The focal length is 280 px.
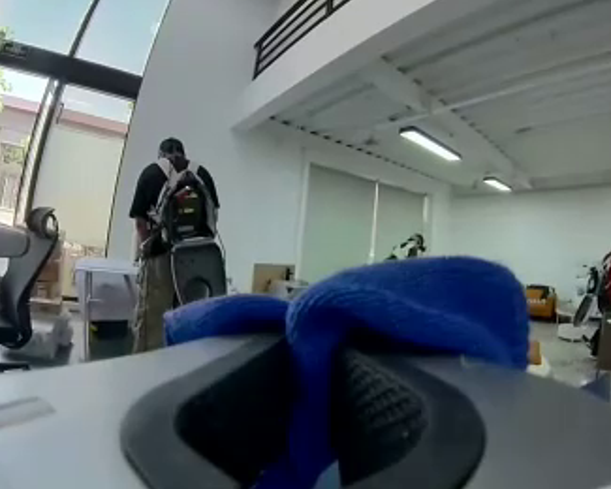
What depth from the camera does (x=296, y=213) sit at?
12.854 feet

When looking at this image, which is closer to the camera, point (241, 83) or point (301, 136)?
point (241, 83)

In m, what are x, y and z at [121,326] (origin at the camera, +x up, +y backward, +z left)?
(-0.796, -2.371, 1.658)

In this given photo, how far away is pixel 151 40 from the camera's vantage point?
2.683 meters

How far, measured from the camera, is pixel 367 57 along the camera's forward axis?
5.087 feet

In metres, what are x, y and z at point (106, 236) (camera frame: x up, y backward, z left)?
(0.016, -2.851, 2.225)

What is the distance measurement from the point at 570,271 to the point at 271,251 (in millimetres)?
4821

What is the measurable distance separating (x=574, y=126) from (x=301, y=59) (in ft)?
10.557

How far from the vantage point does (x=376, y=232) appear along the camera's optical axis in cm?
502.6

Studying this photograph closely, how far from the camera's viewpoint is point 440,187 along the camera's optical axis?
574.9 centimetres

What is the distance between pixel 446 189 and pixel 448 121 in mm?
3475

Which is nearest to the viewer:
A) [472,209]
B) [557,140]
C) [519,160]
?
[557,140]

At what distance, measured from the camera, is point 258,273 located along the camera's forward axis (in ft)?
11.896

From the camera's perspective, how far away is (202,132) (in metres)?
3.032

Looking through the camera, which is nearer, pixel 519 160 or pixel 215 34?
pixel 215 34

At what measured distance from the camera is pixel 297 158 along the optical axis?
382.8 cm

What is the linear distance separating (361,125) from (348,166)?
3.678 feet

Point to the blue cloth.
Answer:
(365,313)
